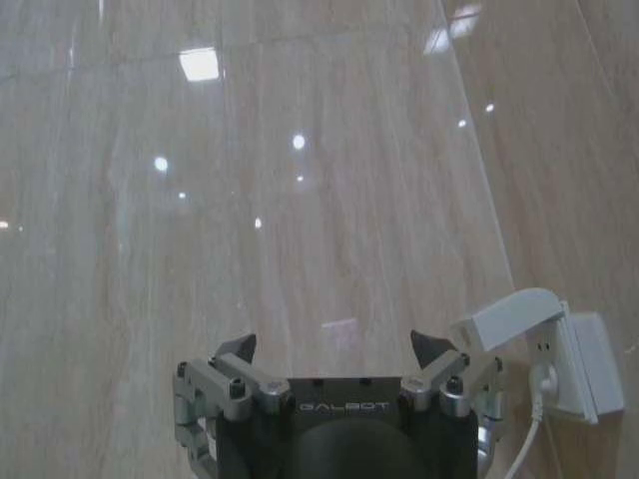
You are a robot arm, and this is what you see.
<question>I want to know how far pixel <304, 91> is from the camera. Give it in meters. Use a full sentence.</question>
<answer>The camera is separated from pixel <304, 91> by 0.550m.</answer>
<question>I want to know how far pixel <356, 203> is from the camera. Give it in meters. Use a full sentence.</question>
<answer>The camera is separated from pixel <356, 203> by 0.487m.</answer>
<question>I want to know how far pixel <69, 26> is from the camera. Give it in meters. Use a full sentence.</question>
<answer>The camera is separated from pixel <69, 26> by 0.583m.</answer>
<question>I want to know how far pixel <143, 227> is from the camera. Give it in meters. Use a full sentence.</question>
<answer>The camera is separated from pixel <143, 227> by 0.468m.</answer>
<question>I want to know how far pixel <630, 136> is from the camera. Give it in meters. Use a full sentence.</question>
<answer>The camera is separated from pixel <630, 136> by 0.277m.</answer>
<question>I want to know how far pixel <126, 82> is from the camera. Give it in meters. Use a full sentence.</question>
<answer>The camera is separated from pixel <126, 82> by 0.549m.</answer>
